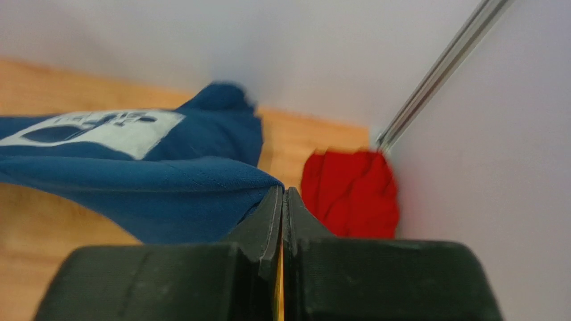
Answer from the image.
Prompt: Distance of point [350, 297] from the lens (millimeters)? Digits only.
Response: 31

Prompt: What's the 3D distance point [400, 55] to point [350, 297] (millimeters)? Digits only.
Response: 622

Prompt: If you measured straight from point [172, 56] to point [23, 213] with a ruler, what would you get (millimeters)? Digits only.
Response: 420

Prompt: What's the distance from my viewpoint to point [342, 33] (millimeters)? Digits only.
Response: 542

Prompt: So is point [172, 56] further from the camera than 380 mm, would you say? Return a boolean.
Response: true

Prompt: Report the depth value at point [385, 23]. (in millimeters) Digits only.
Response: 514

